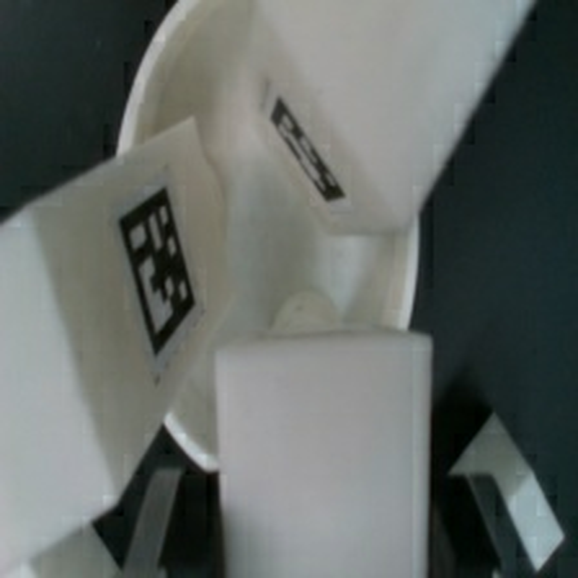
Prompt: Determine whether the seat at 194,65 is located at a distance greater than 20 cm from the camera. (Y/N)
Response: N

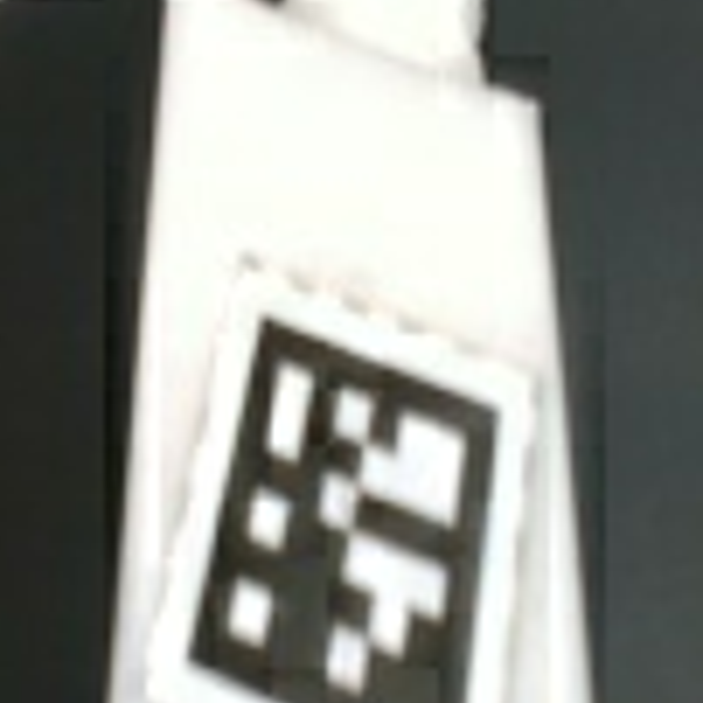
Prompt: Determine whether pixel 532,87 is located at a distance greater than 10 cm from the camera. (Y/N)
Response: Y

